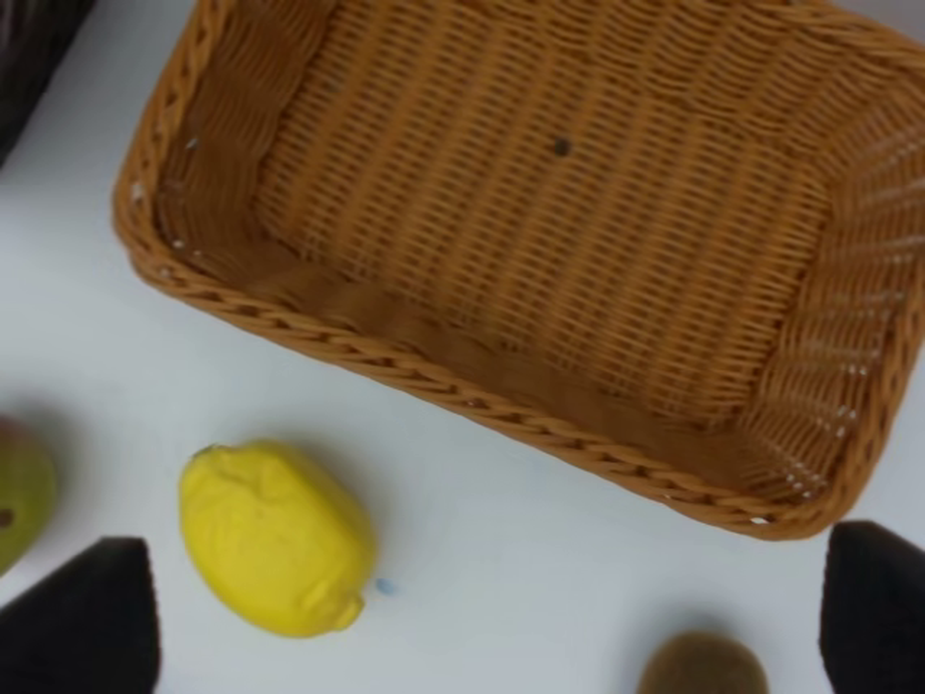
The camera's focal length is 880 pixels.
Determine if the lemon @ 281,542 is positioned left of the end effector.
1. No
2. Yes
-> 2.
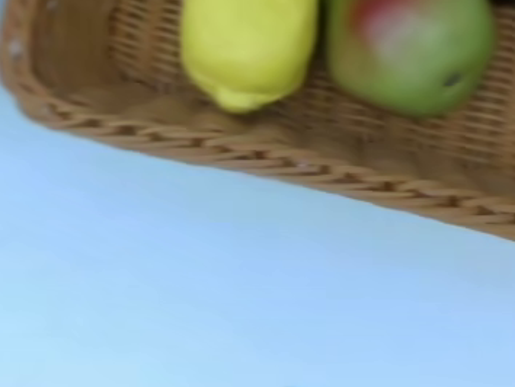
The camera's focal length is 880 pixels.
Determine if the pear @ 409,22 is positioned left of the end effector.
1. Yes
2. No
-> 2.
